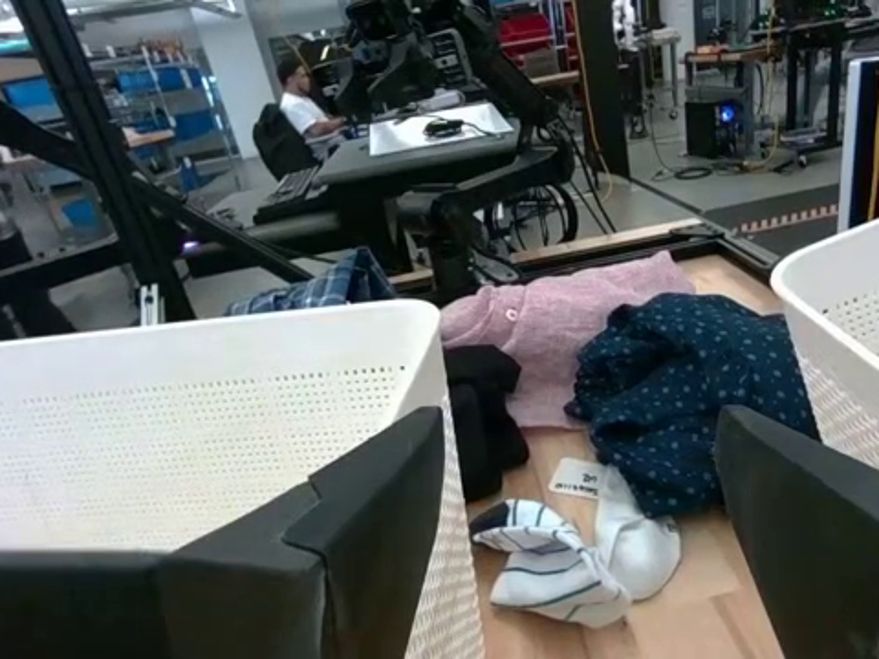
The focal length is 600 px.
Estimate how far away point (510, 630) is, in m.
0.34
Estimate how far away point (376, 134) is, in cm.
129.5
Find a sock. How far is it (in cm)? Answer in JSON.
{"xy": [555, 583], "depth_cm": 33.5}
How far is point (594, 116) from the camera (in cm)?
495.1
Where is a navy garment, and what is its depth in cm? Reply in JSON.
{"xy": [689, 356], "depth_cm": 43.1}
